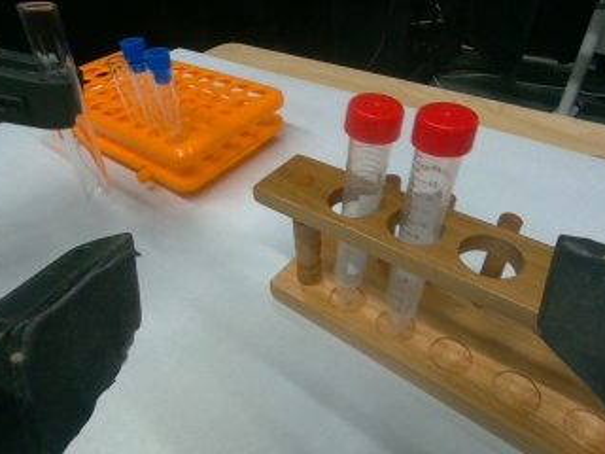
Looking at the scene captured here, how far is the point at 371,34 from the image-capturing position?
149.0cm

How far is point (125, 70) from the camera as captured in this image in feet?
0.95

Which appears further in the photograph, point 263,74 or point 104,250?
point 263,74

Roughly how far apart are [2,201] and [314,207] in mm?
315

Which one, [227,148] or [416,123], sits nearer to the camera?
[416,123]

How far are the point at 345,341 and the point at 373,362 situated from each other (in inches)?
0.72

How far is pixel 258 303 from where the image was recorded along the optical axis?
0.25m

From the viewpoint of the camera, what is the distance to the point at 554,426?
17.3cm

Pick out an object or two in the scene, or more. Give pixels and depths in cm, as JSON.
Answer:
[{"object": "red-capped tubes", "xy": [432, 184], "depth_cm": 14.7}]

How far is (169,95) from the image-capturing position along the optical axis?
284mm

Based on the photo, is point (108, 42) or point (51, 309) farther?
point (108, 42)

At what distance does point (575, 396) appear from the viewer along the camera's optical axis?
18.1cm

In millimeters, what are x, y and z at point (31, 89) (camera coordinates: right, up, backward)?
(-120, 61, -179)

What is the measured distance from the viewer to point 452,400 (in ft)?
0.63

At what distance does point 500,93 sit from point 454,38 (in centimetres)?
37.8

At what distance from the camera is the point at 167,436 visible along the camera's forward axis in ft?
0.64

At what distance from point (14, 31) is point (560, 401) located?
1236mm

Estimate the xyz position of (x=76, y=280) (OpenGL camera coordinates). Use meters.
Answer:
(-0.037, -0.009, -0.066)
